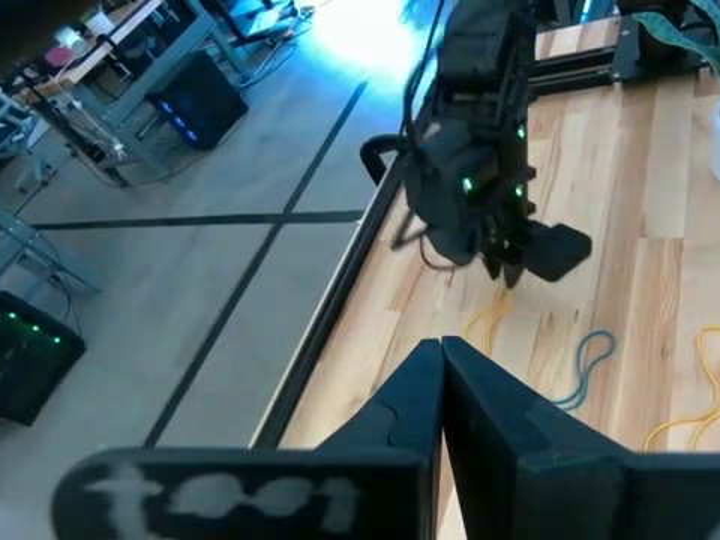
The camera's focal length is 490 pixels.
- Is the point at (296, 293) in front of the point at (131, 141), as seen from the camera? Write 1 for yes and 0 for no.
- 1
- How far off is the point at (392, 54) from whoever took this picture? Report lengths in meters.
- The depth is 3.14 meters.
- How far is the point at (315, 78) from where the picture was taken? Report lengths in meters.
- Estimated at 3.48 meters.
